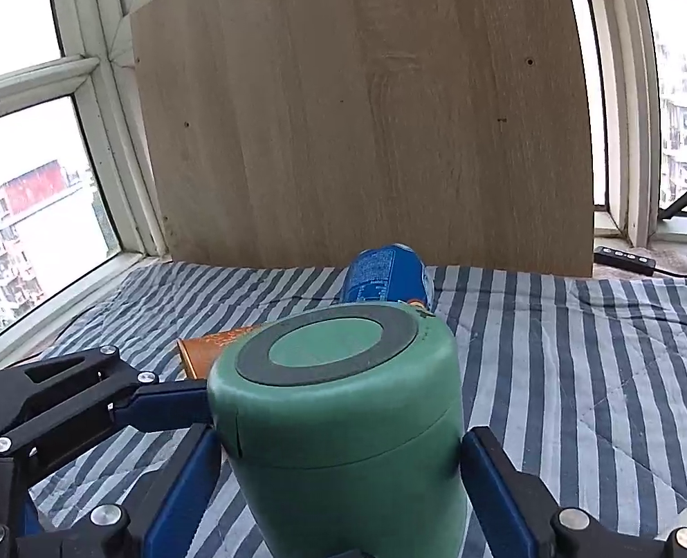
- how much further is point (443, 106) than point (291, 420) from the cam
(Unit: metres) Just the number.
= 0.280
- Depth of point (289, 233) from the viewer in metres? Just the number.
= 0.501
- Which one's further back, the wooden board near (364, 82) or point (145, 71)?
= point (145, 71)
